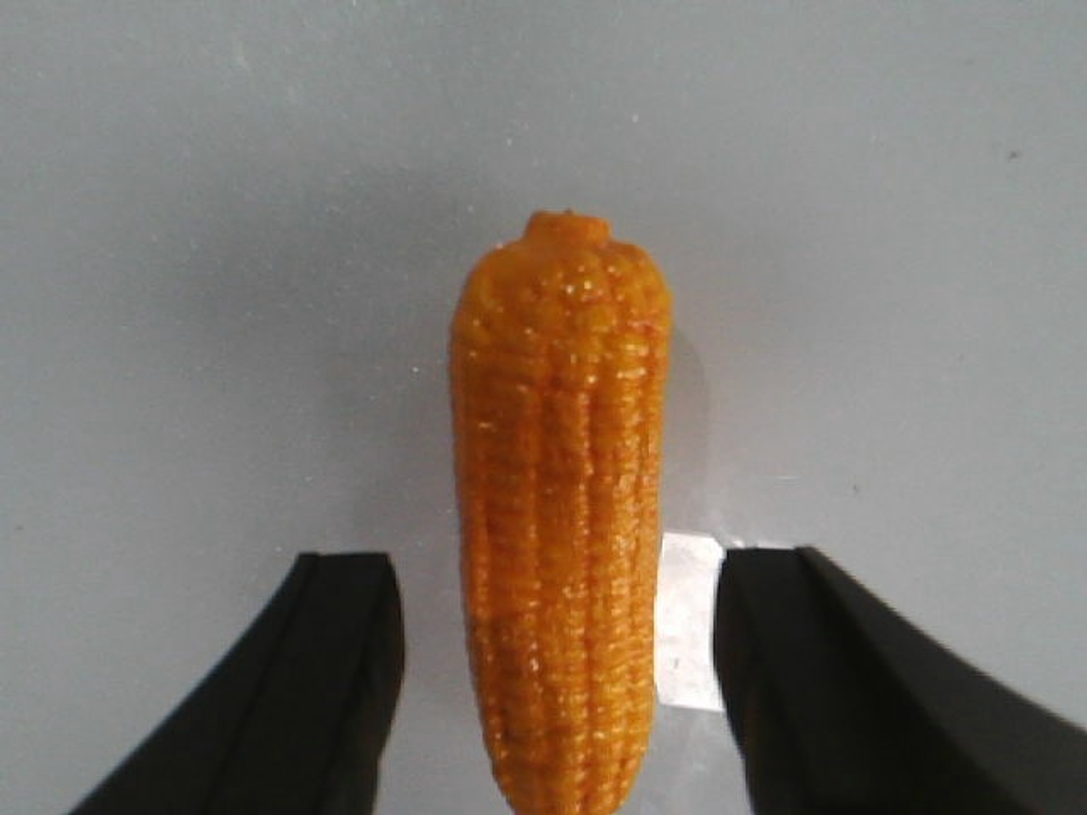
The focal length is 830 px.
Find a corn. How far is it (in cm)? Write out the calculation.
Pixel: (564, 313)
Edge pixels: (460, 509), (658, 518)
Apparent size = sqrt((658 - 460)^2 + (518 - 509)^2) = 198 px
Actual size ≈ 4.0 cm
Depth = focal length * actual size / apparent size = 830 * 4.0 / 198 = 16.8 cm
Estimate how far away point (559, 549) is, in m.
0.16
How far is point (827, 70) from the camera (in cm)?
18.9
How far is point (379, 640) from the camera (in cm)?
10.1
